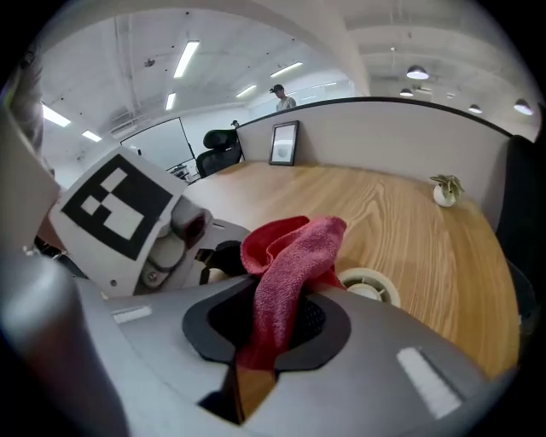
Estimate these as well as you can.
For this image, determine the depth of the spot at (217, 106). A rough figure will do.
455cm
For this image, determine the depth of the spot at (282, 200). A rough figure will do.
34cm
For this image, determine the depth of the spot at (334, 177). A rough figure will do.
39cm
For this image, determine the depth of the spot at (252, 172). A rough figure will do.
60cm
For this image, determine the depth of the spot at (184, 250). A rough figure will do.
9cm
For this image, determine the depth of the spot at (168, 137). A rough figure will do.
181cm
